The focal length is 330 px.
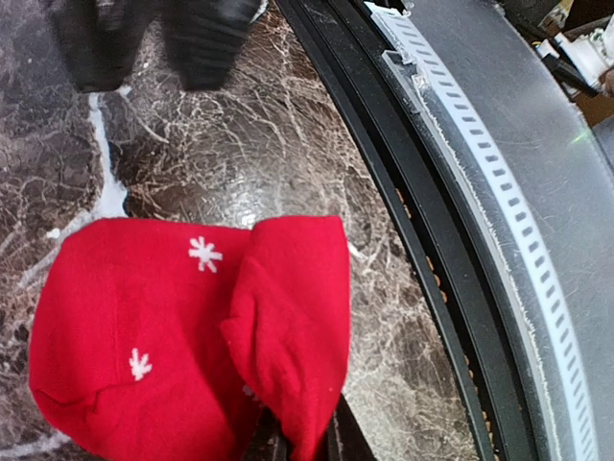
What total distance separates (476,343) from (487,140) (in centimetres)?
14.3

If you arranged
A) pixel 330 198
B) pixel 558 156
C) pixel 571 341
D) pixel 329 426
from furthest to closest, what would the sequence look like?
1. pixel 558 156
2. pixel 571 341
3. pixel 330 198
4. pixel 329 426

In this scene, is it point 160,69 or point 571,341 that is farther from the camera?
point 571,341

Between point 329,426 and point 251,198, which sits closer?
point 329,426

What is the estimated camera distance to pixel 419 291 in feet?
0.447

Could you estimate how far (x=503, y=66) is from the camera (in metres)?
0.288

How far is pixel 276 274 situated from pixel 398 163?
0.105 meters

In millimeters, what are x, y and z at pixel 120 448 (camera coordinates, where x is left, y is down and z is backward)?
(48, 58, -66)

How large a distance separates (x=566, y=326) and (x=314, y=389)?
0.205 meters

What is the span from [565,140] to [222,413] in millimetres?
422

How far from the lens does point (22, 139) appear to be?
0.320ft

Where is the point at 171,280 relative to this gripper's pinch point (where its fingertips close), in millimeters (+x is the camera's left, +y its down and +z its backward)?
(40, -37, -2)

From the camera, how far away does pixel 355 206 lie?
140mm

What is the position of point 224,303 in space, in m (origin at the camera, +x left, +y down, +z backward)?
(0.023, 0.022, -0.098)

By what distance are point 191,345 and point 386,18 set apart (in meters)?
0.263

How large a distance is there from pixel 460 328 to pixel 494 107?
195 millimetres

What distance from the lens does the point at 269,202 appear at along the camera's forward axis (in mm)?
126

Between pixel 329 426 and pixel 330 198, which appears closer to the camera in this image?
pixel 329 426

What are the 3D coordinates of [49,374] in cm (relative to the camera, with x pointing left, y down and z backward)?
(6.3, 3.6, -6.2)

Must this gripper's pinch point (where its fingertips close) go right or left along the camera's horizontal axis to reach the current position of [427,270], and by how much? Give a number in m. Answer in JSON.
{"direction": "right", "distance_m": 0.056}

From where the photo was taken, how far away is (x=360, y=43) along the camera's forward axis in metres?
0.195

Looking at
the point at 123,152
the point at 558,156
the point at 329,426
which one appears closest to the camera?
the point at 329,426

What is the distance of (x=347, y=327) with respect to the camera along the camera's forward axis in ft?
0.283

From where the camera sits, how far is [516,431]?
0.418 feet

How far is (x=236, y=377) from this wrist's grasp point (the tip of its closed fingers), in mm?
22

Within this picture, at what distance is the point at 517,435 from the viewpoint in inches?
4.98

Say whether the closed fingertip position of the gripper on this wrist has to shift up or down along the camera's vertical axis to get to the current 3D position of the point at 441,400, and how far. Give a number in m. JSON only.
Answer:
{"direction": "down", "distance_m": 0.020}
